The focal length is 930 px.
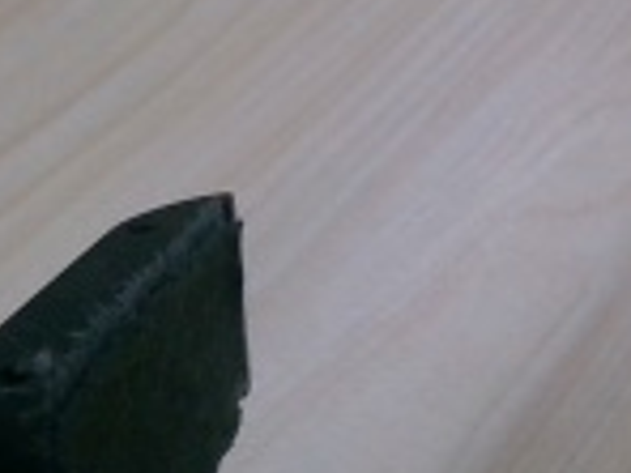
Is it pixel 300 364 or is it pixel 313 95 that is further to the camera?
pixel 313 95

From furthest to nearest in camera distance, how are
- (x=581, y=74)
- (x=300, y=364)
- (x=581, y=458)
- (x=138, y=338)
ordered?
(x=581, y=74)
(x=300, y=364)
(x=581, y=458)
(x=138, y=338)

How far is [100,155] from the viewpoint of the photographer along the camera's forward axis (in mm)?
248

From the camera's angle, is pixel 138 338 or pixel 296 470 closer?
pixel 138 338

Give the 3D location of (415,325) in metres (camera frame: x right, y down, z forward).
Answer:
(0.024, 0.020, 0.212)

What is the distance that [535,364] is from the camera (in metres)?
0.203

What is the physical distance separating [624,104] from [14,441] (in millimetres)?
194

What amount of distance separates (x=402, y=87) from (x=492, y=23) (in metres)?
0.032

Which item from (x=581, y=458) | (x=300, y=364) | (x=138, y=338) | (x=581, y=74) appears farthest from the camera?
(x=581, y=74)

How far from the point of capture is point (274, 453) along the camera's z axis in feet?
0.672

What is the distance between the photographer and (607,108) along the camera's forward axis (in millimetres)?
230

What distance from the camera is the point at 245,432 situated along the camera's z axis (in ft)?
0.683

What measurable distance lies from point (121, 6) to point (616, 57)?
0.452ft

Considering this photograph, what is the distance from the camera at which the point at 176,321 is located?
0.087 meters

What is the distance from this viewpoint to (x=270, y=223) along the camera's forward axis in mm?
231

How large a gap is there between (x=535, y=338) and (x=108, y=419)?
14.5 centimetres

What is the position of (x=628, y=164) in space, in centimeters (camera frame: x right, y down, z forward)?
(7.9, -1.8, 22.2)

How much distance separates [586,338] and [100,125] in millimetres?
135

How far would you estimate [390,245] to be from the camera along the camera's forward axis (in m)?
0.223

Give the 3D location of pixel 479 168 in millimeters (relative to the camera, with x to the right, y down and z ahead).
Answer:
(42, -17, 228)

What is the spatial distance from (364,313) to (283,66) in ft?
0.248

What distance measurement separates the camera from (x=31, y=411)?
7.0cm
